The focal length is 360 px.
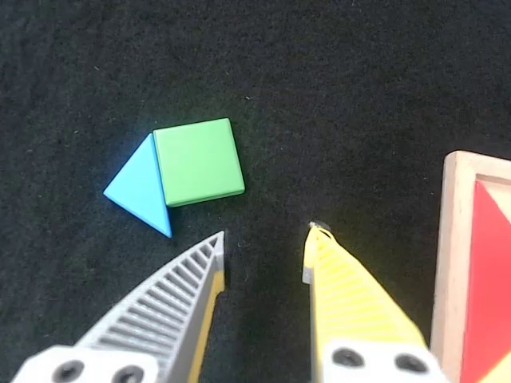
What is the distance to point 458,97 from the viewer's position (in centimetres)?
19.0

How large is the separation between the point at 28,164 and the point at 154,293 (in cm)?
10.0

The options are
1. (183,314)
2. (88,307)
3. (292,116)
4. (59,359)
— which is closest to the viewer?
(59,359)

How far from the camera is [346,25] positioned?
0.193m

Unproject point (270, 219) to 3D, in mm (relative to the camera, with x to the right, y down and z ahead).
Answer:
(11, 15, 168)

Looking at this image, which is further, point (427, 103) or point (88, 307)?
point (427, 103)

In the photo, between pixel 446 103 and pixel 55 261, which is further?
pixel 446 103

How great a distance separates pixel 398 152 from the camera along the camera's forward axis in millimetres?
181

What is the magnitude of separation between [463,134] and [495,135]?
18mm

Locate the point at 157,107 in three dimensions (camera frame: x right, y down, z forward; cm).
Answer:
(-4.2, -3.7, 17.3)

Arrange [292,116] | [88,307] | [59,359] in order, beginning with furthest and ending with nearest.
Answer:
1. [292,116]
2. [88,307]
3. [59,359]

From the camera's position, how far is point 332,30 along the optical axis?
0.191 m

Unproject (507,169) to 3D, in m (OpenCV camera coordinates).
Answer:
(0.128, -0.009, 0.179)

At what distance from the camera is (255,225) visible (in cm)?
16.6

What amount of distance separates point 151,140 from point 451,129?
0.149m

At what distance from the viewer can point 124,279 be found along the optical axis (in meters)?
0.155

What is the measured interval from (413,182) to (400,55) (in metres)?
0.069

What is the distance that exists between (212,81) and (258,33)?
36 millimetres

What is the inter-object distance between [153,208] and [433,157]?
137 mm

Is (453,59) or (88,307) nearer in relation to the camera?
(88,307)

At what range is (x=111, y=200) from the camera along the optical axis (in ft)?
0.510

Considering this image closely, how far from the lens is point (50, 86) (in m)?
0.169

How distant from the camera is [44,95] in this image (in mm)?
168
